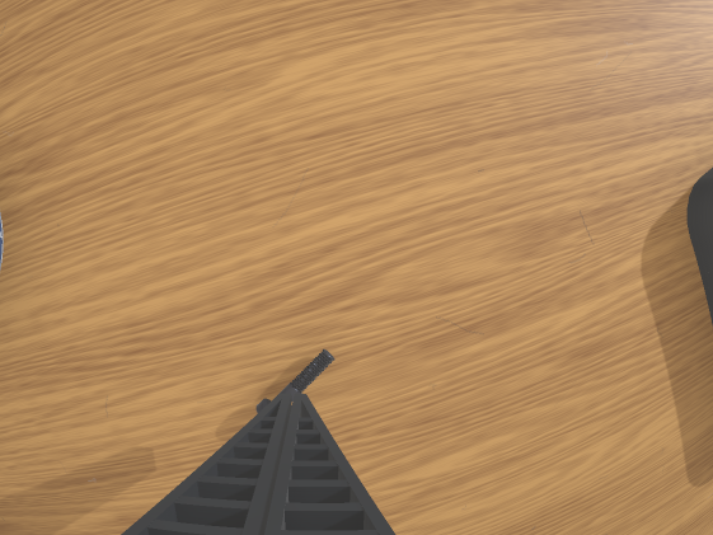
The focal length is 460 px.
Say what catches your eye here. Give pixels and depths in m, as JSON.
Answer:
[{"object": "bolt", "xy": [304, 378], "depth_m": 0.165}]

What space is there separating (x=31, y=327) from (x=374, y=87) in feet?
0.561

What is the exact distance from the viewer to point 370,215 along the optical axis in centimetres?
16.9

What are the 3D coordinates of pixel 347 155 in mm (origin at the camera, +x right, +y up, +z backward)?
(-3, 41, -166)

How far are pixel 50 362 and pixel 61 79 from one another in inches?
4.67

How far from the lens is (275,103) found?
161mm

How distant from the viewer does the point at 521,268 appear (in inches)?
7.00

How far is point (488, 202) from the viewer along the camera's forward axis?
17.4cm

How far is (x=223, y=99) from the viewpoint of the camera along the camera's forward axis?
15.9cm

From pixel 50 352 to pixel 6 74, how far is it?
12.3cm

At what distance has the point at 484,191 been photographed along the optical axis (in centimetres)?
17.3

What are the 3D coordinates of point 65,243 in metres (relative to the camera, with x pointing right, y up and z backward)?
(-0.115, 0.009, -0.158)

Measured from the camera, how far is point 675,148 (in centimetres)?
18.1

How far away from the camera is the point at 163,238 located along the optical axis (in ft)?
0.531
